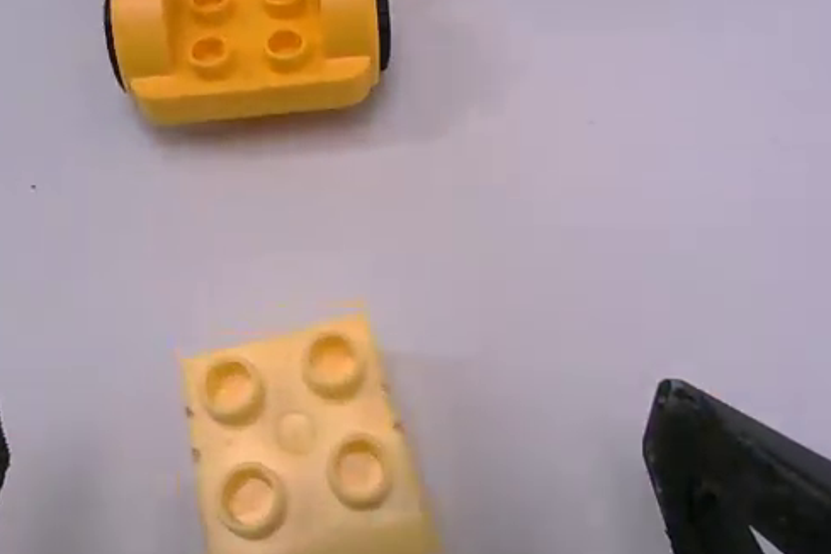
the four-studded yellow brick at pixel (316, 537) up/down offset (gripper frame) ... 12 mm down
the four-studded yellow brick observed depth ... 92 mm
